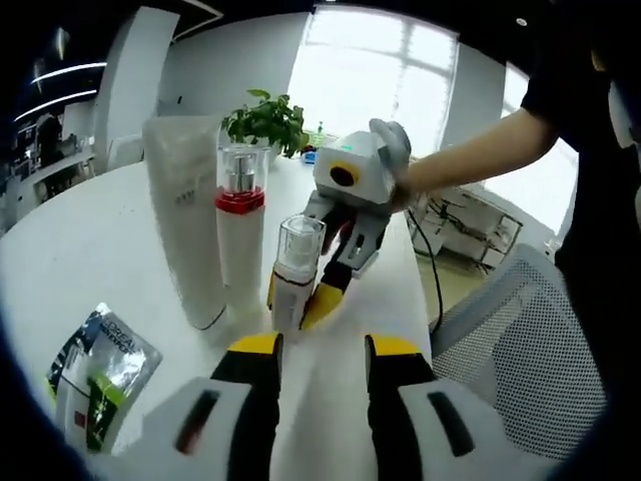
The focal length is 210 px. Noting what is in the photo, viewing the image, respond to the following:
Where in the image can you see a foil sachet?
(95,376)

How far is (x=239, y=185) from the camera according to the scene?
0.146 metres

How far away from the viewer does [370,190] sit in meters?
0.179

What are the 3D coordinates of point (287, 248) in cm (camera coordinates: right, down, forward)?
(-2.5, 0.6, 14.3)

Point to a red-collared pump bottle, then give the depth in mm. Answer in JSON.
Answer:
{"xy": [240, 235], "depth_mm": 156}

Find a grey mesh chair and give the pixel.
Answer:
[521,341]

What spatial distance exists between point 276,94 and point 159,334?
2.580m

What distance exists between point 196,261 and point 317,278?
7.26 inches

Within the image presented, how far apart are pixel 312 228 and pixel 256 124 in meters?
0.729

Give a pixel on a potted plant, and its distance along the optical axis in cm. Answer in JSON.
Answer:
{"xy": [268, 118], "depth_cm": 70.4}

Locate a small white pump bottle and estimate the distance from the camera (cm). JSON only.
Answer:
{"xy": [293, 274], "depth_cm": 14.8}

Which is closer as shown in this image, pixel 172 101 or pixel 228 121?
pixel 228 121

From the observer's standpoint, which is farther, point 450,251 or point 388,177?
point 450,251

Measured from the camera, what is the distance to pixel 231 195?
14.5 cm

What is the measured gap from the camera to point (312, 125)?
2.142m

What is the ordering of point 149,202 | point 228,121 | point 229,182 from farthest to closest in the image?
point 228,121
point 149,202
point 229,182

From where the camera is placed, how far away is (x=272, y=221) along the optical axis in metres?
0.409

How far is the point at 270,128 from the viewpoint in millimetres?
710

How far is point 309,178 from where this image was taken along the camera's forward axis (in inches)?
30.74

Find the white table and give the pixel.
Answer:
[91, 252]

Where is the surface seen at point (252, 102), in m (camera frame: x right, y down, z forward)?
(-0.868, -1.651, 2.056)

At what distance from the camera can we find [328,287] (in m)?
0.181

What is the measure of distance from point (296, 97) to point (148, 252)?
2414mm
